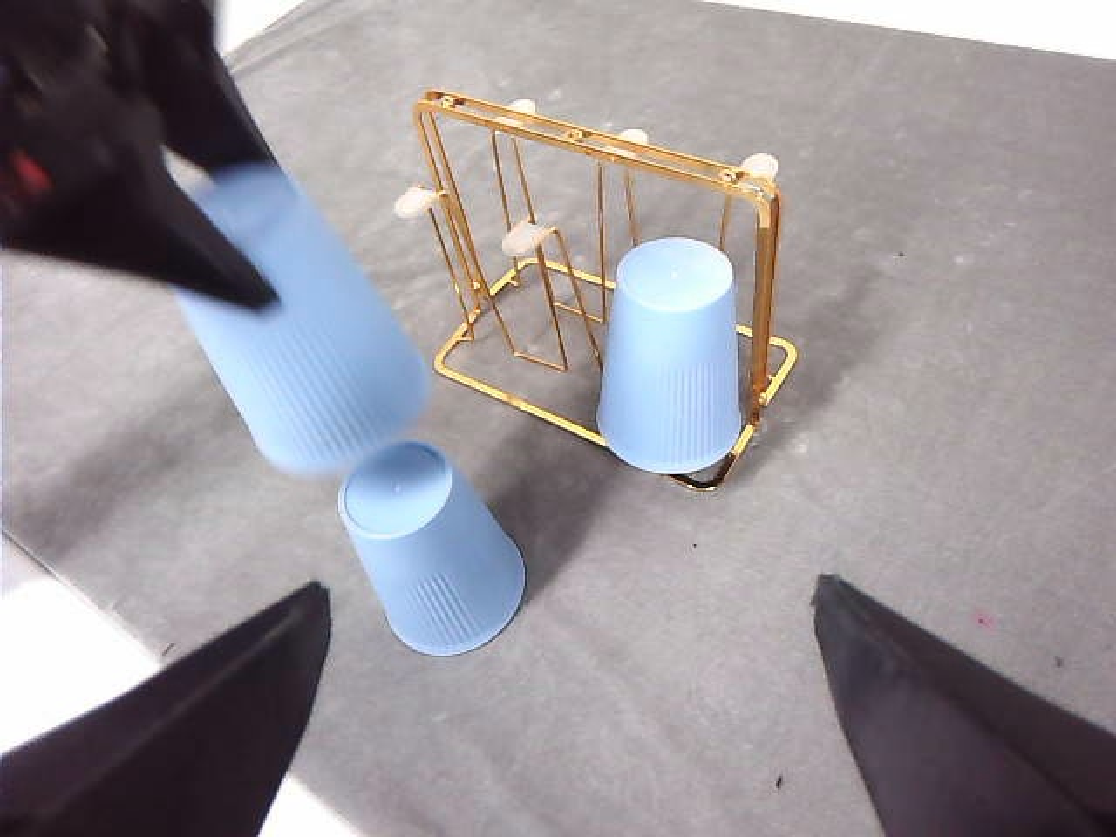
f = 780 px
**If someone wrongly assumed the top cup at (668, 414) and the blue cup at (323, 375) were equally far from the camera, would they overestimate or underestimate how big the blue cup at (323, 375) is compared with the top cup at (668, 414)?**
overestimate

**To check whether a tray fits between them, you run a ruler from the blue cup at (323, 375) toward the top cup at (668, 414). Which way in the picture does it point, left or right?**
right

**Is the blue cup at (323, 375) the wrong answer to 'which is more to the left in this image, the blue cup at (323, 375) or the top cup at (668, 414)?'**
no

